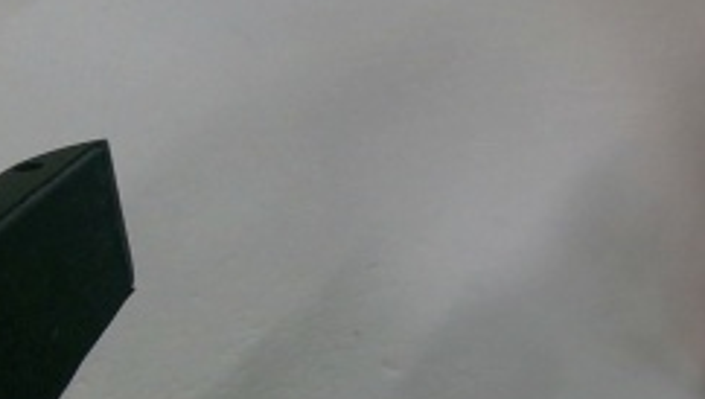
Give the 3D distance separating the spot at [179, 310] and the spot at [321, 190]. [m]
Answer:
0.039 meters
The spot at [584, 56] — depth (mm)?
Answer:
156 millimeters
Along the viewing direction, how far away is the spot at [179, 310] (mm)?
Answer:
133 millimeters
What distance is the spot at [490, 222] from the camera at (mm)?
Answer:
136 millimeters
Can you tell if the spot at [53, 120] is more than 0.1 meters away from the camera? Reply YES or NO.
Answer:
YES
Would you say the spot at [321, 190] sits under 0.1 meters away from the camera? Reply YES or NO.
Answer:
NO
